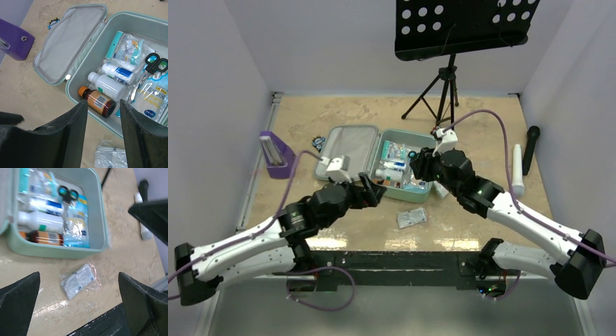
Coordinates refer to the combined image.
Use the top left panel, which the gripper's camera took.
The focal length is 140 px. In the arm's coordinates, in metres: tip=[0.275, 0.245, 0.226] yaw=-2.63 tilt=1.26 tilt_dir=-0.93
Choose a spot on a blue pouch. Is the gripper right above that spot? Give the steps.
Blue pouch: pixel (157, 96)
Spot straight below the gripper: (134, 121)
Gap right in the picture ≈ 0.059 m
Gap up in the picture ≈ 0.050 m
Picture right, in the arm's axes = (cos(yaw), sin(yaw)) = (cos(-2.63), sin(-2.63)) = (-0.872, -0.490)
Picture up, in the arm's axes = (-sin(yaw), cos(yaw)) = (0.490, -0.872)
Move = gap right × picture right + gap up × picture up = 0.059 × (-0.872, -0.490) + 0.050 × (0.490, -0.872) = (-0.027, -0.073) m
Target = tip + move = (0.275, 0.245) + (-0.027, -0.073) = (0.248, 0.172) m
Distance to move = √((-0.027)² + (-0.073)²) = 0.078 m
Lined up (within 0.02 m)? 0.078 ≥ 0.02, so no
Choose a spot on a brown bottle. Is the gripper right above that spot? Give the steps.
Brown bottle: pixel (96, 100)
Spot straight below the gripper: (134, 121)
Gap right in the picture ≈ -0.078 m
Gap up in the picture ≈ 0.045 m
Picture right, in the arm's axes = (cos(yaw), sin(yaw)) = (cos(-2.63), sin(-2.63)) = (-0.872, -0.490)
Picture up, in the arm's axes = (-sin(yaw), cos(yaw)) = (0.490, -0.872)
Move = gap right × picture right + gap up × picture up = -0.078 × (-0.872, -0.490) + 0.045 × (0.490, -0.872) = (0.090, -0.001) m
Target = tip + move = (0.275, 0.245) + (0.090, -0.001) = (0.365, 0.244) m
Distance to move = √(0.090² + (-0.001)²) = 0.090 m
Lined up (within 0.02 m)? 0.090 ≥ 0.02, so no
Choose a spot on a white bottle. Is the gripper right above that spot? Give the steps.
White bottle: pixel (106, 84)
Spot straight below the gripper: (134, 121)
Gap right in the picture ≈ -0.051 m
Gap up in the picture ≈ 0.084 m
Picture right, in the arm's axes = (cos(yaw), sin(yaw)) = (cos(-2.63), sin(-2.63)) = (-0.872, -0.490)
Picture up, in the arm's axes = (-sin(yaw), cos(yaw)) = (0.490, -0.872)
Move = gap right × picture right + gap up × picture up = -0.051 × (-0.872, -0.490) + 0.084 × (0.490, -0.872) = (0.086, -0.048) m
Target = tip + move = (0.275, 0.245) + (0.086, -0.048) = (0.361, 0.197) m
Distance to move = √(0.086² + (-0.048)²) = 0.098 m
Lined up (within 0.02 m)? 0.098 ≥ 0.02, so no
